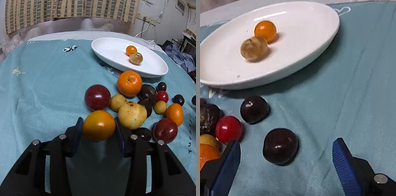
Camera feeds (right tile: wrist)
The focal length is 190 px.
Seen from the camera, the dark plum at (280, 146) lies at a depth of 15.1 cm.
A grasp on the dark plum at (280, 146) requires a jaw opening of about 3.0 cm.
